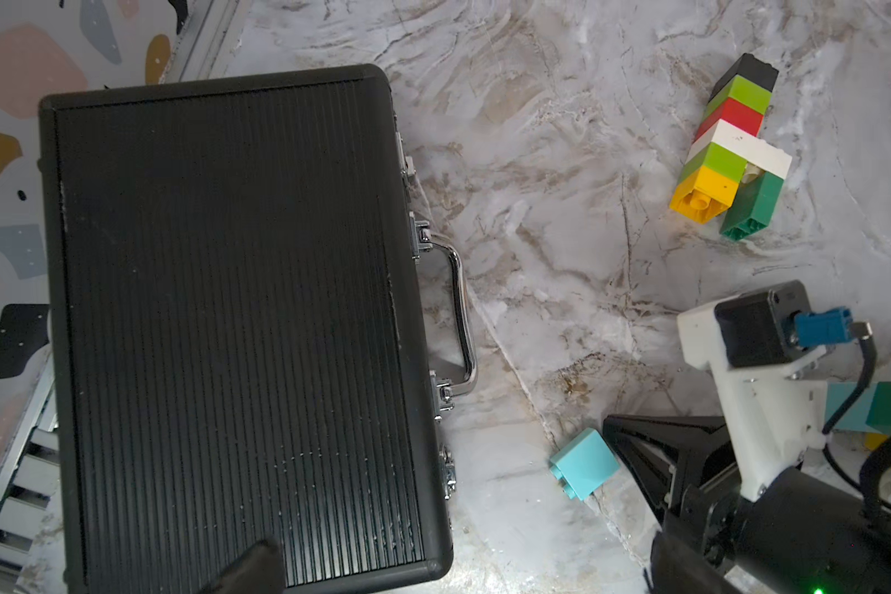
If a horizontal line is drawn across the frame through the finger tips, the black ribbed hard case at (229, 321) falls above it.
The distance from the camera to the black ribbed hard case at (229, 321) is 212 millimetres.
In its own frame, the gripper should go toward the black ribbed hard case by 134 millimetres to the left and 4 millimetres up.
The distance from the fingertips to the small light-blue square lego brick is 198 millimetres.
